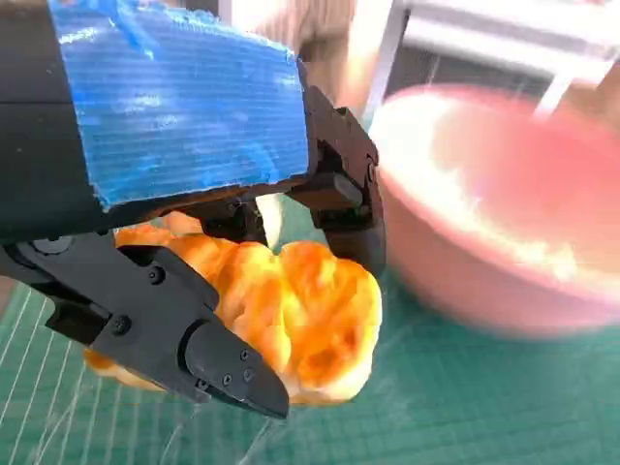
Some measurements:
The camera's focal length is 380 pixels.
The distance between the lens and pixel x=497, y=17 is 91.3 cm.
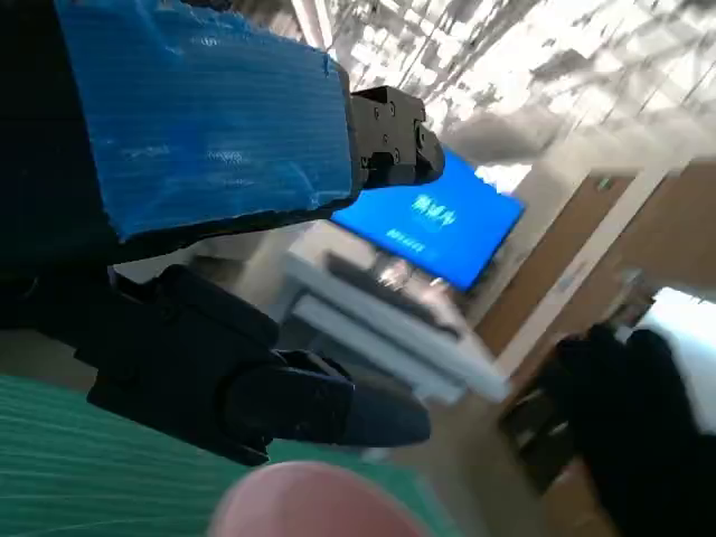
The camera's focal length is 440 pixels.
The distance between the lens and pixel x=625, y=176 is 356.0 cm.
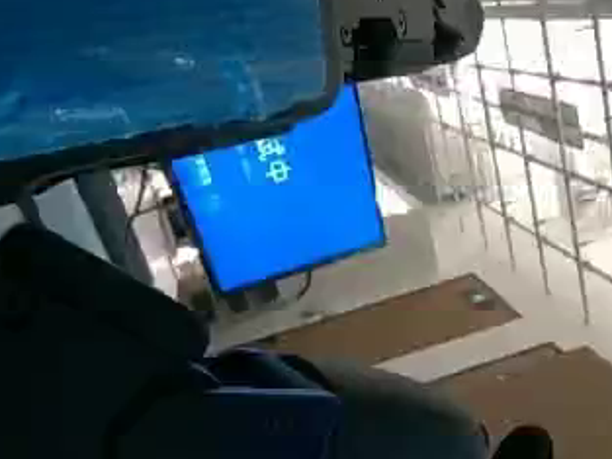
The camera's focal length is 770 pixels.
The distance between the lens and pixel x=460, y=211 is 504.1 cm.
